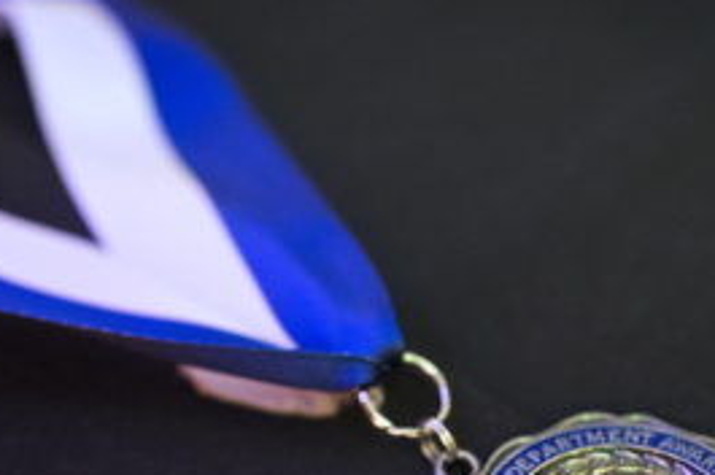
(1) I want to know how far the spot at column 705, row 319 is from the metal ring at pixel column 379, row 400. Answer in m.
Solution: ~0.047 meters.
(2) How far is the spot at column 705, row 319 from where the picture was taken in m?
Solution: ~0.243 meters.
(3) Which is further off, the metal ring at pixel column 379, row 400 or the spot at column 201, row 82?
Solution: The spot at column 201, row 82.
(4) Check whether the distance from the camera to the spot at column 597, row 49 exceeds 0.5 meters. Return a boolean.
Solution: False
